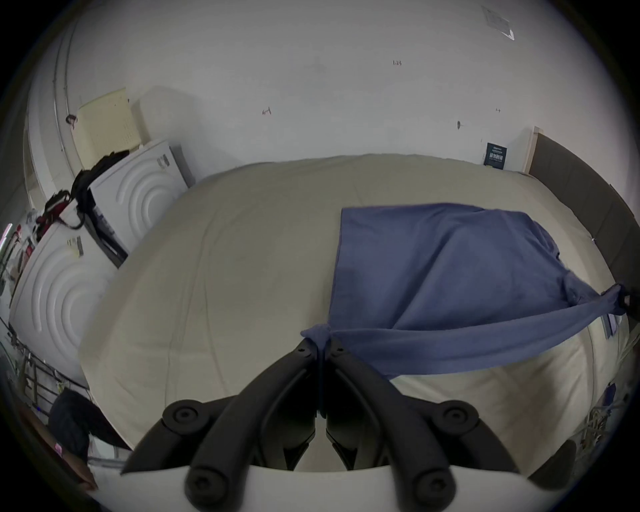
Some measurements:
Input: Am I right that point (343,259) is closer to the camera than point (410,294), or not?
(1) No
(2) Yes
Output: 1
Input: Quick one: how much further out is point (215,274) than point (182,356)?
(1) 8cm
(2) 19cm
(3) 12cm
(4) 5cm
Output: 3
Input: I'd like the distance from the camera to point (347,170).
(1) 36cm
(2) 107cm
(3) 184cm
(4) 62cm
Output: 4
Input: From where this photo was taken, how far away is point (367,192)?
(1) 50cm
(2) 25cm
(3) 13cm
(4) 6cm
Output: 1
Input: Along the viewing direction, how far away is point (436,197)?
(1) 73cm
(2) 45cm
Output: 2
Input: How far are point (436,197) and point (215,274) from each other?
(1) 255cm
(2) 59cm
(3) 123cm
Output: 2
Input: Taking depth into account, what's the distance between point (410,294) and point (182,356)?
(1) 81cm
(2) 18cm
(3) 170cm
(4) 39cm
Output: 4
